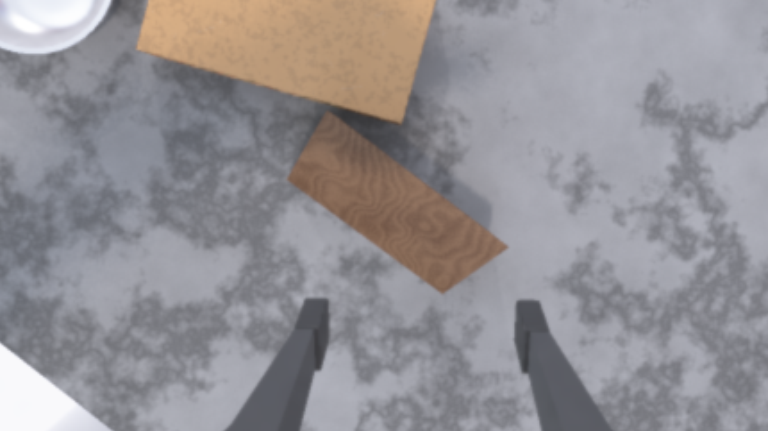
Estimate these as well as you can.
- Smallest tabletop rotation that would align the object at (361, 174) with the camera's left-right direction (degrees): 37
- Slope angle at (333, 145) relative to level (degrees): 52
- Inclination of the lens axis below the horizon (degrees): 84
